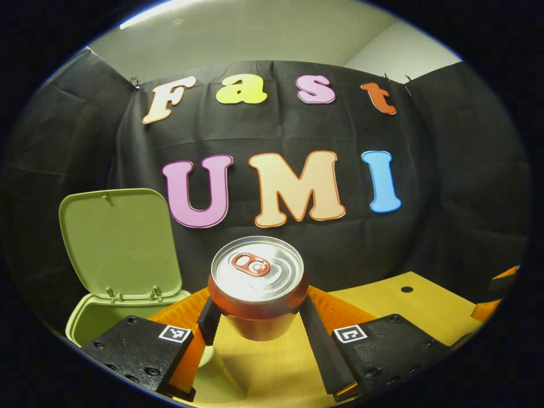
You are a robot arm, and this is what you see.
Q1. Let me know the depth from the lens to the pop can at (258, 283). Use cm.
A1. 9.1

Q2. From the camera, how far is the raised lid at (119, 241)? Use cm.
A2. 18.3

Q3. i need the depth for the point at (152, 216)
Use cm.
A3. 21.1

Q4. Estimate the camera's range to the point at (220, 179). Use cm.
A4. 62.3

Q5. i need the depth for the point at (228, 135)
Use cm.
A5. 63.3

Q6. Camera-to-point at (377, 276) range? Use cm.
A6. 60.7

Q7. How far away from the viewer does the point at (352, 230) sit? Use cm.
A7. 61.7

